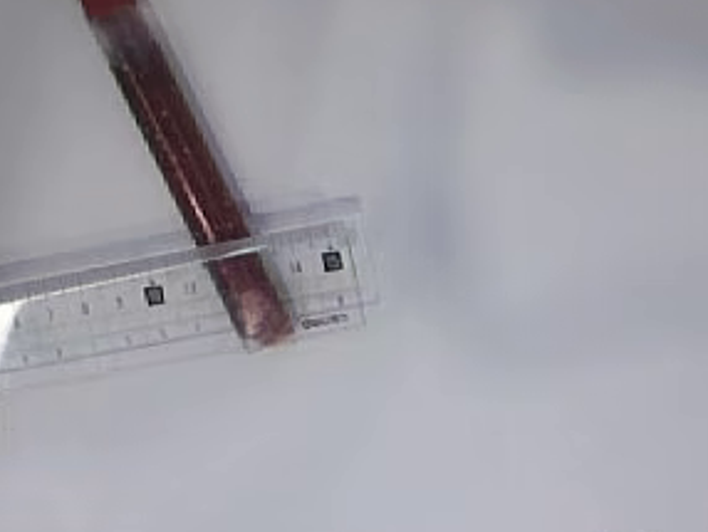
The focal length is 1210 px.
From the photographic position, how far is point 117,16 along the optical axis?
1.098ft

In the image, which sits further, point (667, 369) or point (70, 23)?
point (70, 23)

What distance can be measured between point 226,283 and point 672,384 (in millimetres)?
123

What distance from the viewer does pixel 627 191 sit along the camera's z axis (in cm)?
31.5

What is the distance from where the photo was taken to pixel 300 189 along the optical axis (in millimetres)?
337

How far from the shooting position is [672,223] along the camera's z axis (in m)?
0.31

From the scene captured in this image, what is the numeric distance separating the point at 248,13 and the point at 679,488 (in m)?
0.17

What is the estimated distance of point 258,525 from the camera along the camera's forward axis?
0.35 meters

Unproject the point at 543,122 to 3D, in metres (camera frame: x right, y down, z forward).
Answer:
(0.050, -0.038, 0.320)

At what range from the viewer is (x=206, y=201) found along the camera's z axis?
331mm

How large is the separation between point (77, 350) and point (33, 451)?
0.03 meters

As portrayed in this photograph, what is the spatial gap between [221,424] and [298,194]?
0.226 ft

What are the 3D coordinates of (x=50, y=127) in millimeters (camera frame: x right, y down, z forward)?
(-84, -38, 352)

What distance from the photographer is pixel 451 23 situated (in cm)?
32.4

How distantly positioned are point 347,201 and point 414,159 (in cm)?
2.2

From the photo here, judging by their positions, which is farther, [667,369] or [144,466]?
[144,466]

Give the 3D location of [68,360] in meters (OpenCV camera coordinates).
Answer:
(-0.081, 0.027, 0.355)

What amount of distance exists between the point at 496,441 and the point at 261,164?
10.0cm

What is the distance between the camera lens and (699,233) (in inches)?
12.27

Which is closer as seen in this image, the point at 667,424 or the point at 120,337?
the point at 667,424

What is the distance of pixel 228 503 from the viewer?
0.35 meters
